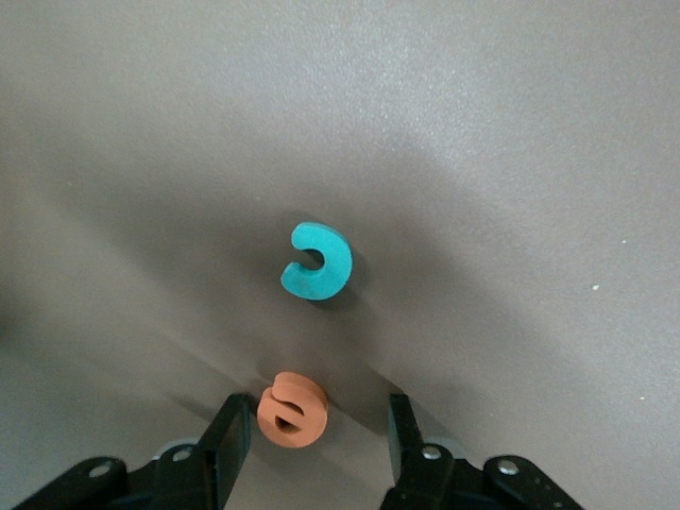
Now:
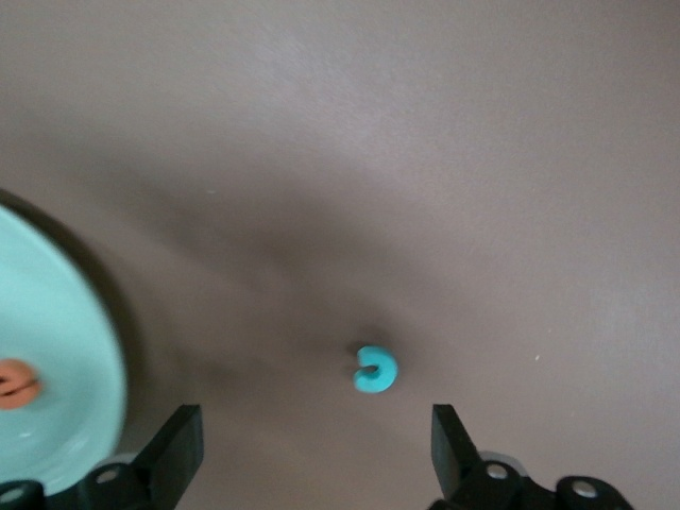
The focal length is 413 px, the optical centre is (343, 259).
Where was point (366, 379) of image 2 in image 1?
[301, 277]
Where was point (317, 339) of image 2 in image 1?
[231, 200]
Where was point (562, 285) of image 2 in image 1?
[660, 160]
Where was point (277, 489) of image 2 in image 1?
[155, 446]
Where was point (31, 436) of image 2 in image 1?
out of view
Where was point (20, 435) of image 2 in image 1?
out of view
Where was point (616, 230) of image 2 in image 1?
out of view
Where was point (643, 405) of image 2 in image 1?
out of view
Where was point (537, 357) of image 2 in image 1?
[596, 288]
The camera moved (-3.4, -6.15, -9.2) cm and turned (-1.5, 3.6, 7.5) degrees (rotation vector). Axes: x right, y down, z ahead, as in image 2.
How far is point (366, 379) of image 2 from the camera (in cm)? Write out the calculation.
In image 1: (301, 277)
Lens distortion: small
With the camera's turn undone = (301, 277) rotated by (1.5, -3.6, -7.5) degrees = (277, 273)
Disparity in y = 273 - 379 = -106 px
Pixels from centre = 273 - 259 = 14 px
Depth = (focal length · move down - pixels from centre · move ahead) / disparity = (413 · (-6.15) - 14 · (-9.2)) / (-106) = (-2539.95 - (-128.8)) / (-106) = -2411.15 / (-106) = 22.7 cm
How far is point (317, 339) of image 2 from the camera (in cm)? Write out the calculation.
In image 1: (231, 200)
Lens distortion: small
With the camera's turn undone = (231, 200) rotated by (1.5, -3.6, -7.5) degrees = (195, 205)
Disparity in y = 205 - 339 = -134 px
Pixels from centre = 205 - 259 = -54 px
Depth = (focal length · move down - pixels from centre · move ahead) / disparity = (413 · (-6.15) - (-54) · (-9.2)) / (-134) = (-2539.95 - 496.8) / (-134) = -3036.75 / (-134) = 22.7 cm
